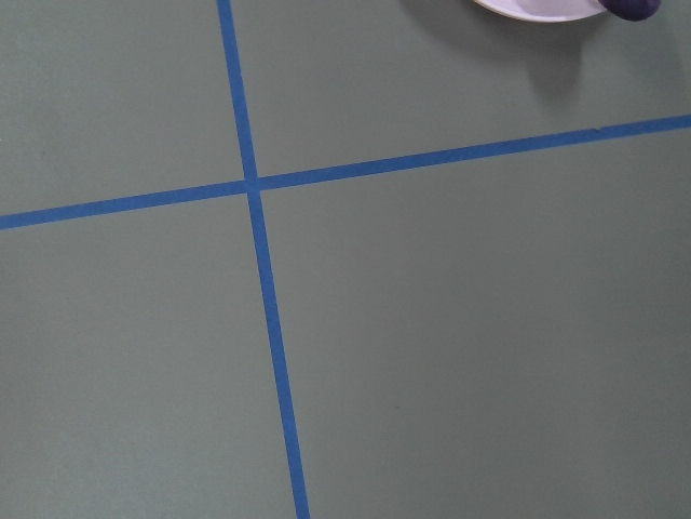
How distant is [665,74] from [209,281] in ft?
1.271

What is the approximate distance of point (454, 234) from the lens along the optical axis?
15.22 inches

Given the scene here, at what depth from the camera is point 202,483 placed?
0.387 metres

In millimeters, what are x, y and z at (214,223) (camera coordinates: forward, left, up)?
(384, 100, 29)

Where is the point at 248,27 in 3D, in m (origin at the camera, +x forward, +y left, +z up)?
(0.382, 0.074, 0.178)

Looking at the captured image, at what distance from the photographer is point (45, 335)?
38.3cm

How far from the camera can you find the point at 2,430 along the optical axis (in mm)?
383

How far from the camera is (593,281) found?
15.31 inches

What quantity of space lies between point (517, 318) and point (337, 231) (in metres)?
0.155

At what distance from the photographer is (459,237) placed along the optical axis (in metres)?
0.387

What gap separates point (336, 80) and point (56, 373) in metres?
0.310

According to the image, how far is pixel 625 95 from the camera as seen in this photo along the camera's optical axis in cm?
38.7

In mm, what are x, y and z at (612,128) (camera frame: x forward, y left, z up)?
(387, -207, 103)

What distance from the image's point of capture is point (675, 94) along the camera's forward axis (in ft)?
1.271

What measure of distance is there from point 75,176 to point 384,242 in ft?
0.793

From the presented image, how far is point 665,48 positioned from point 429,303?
27.0cm

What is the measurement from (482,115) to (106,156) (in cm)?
28.9

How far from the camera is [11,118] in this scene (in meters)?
0.380
